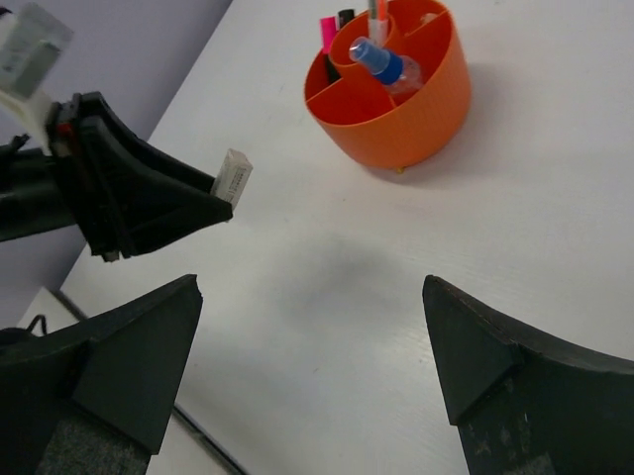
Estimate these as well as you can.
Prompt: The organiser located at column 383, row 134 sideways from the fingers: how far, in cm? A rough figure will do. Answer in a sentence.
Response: Measured left/right from the fingertips, the organiser located at column 383, row 134 sits 5cm to the right.

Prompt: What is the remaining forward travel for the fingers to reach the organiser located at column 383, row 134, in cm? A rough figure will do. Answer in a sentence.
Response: Ignoring sideways offset, the organiser located at column 383, row 134 is ahead of the fingertips along the approach axis by 20cm.

